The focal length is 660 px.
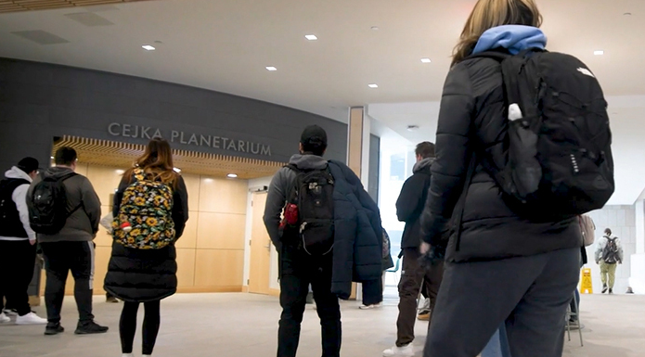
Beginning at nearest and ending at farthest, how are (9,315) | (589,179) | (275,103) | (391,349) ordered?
(589,179), (391,349), (9,315), (275,103)

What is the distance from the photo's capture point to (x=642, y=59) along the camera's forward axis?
328 inches

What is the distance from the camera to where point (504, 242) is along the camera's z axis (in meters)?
1.62

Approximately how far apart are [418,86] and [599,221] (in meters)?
18.8

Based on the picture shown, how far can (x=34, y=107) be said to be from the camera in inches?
358

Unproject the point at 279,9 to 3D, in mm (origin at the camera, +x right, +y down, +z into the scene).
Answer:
(-456, -1804, 7027)

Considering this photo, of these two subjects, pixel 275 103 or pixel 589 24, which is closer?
pixel 589 24

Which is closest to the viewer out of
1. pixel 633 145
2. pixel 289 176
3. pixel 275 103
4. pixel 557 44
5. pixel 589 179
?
pixel 589 179

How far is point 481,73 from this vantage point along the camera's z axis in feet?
5.68

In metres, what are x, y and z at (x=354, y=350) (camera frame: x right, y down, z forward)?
(0.24, 1.28, 4.89)

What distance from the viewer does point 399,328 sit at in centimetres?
454

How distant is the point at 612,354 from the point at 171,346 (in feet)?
10.8

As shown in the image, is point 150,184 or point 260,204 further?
point 260,204

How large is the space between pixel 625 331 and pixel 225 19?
5267 millimetres

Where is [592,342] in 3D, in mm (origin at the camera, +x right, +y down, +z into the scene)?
(2242, 1364, 5465)

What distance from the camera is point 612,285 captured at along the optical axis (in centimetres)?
1556

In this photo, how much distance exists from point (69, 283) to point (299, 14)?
19.9 ft

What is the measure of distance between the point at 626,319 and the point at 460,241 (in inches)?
270

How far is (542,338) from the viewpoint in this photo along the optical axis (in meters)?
1.68

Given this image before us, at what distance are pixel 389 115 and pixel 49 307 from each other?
7178 millimetres

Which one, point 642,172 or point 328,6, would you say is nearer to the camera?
point 328,6

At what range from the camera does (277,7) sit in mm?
6972

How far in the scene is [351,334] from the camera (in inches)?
233
